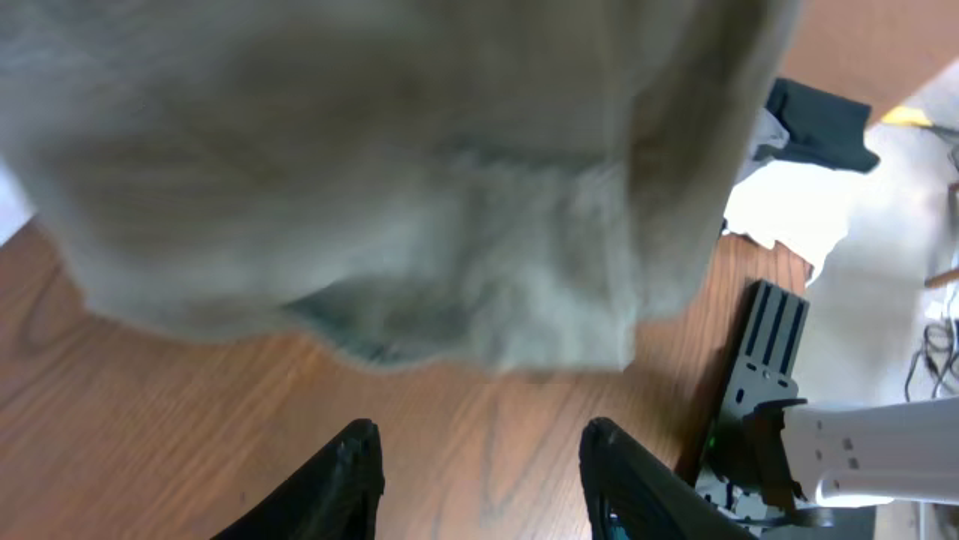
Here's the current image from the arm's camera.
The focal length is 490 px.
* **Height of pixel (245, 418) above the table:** 0 centimeters
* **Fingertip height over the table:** 40 centimeters
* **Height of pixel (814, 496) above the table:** 16 centimeters
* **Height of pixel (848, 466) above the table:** 20 centimeters
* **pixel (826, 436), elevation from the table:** 19 centimeters
